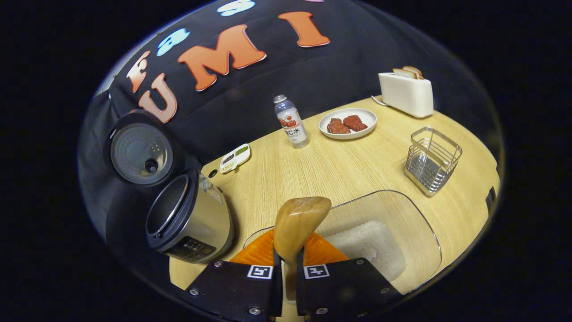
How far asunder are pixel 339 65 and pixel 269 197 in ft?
2.22

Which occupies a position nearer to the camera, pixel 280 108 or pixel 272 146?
pixel 280 108

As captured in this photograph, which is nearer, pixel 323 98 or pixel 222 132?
pixel 323 98

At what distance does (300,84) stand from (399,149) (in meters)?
0.49

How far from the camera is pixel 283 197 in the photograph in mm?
331

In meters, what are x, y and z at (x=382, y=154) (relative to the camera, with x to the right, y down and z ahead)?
(0.236, -0.025, 0.296)

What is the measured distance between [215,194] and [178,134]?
0.63 m

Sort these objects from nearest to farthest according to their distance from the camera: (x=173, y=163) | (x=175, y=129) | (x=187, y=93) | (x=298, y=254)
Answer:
(x=298, y=254) → (x=173, y=163) → (x=187, y=93) → (x=175, y=129)

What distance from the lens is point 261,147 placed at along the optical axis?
593 mm

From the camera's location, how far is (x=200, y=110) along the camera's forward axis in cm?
55.7

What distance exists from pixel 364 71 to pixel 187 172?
0.84 meters

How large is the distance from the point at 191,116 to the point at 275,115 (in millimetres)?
436

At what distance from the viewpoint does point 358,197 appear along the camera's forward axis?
0.810 ft

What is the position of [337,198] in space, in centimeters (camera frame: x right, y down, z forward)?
(10.2, 8.2, 26.9)

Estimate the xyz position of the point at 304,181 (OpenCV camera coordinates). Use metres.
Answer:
(0.043, 0.051, 0.344)

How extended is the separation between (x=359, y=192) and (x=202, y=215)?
0.30 m

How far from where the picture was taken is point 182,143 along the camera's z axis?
665 mm

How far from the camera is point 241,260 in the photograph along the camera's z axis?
0.08 meters

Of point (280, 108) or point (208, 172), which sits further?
point (208, 172)

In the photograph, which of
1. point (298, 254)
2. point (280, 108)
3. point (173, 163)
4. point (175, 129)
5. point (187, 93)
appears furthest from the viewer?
point (175, 129)

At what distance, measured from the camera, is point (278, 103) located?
0.37 metres

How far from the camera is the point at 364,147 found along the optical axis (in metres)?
0.34

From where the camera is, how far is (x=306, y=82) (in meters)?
0.53
